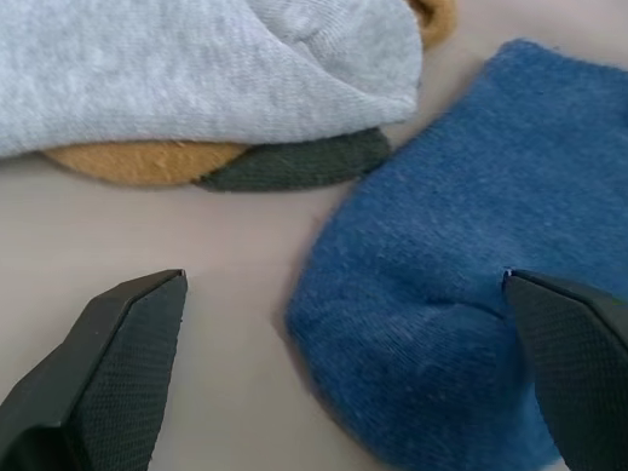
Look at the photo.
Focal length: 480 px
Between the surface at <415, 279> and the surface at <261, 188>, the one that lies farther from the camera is the surface at <261, 188>.
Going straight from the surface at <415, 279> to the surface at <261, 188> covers 1.9 inches.
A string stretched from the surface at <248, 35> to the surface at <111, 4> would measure 1.3 inches.
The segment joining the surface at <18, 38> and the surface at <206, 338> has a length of 3.3 inches.
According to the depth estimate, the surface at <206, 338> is 4.0 inches from the camera.
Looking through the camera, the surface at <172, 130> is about 4.6 inches away.
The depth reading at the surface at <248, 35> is 4.8 inches.
